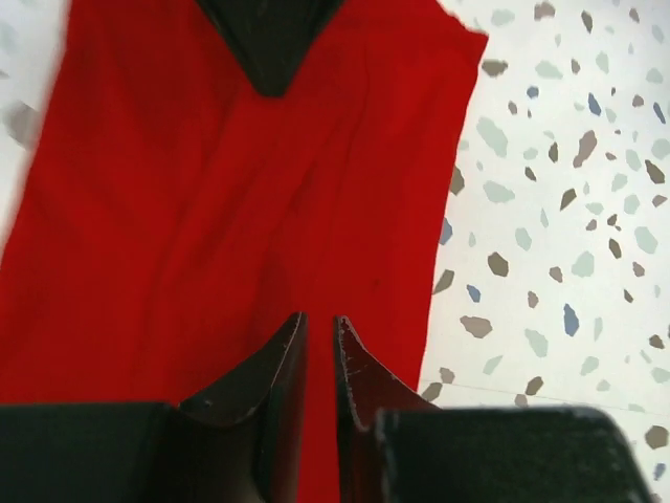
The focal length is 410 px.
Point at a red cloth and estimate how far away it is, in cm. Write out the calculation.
Pixel: (196, 209)
Opposite edges: (26, 182), (434, 264)
Size in pixels = sqrt((434 - 26)^2 + (264 - 182)^2) = 416 px
True size: about 19.9 cm
Distance = focal length * true size / size in pixels = 410 * 19.9 / 416 = 19.6 cm
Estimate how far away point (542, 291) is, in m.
0.25
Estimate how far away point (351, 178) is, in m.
0.21
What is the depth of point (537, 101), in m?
0.27
